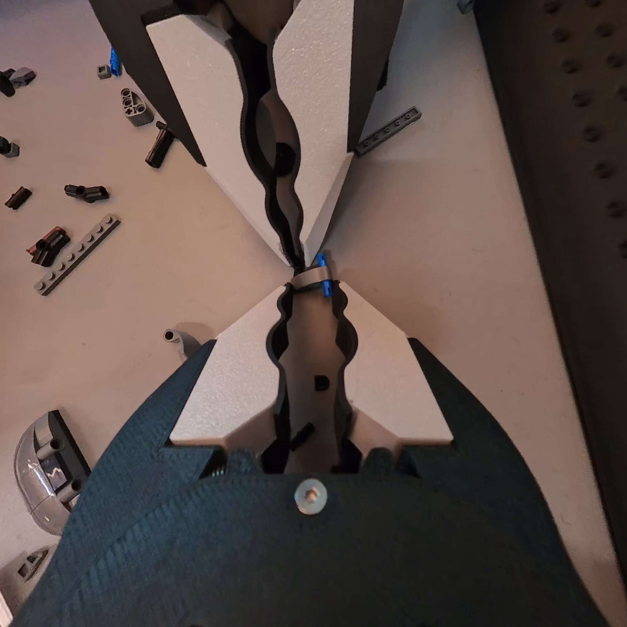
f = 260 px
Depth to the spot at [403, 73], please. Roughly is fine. Roughly 18 cm.
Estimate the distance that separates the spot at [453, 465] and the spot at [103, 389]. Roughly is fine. Somewhere around 18 cm.
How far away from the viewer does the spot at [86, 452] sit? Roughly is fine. Somewhere near 15 cm.
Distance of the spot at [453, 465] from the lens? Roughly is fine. About 6 cm from the camera.
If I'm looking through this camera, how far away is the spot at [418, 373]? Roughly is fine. I'd estimate 8 cm.
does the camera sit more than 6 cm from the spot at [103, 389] Yes
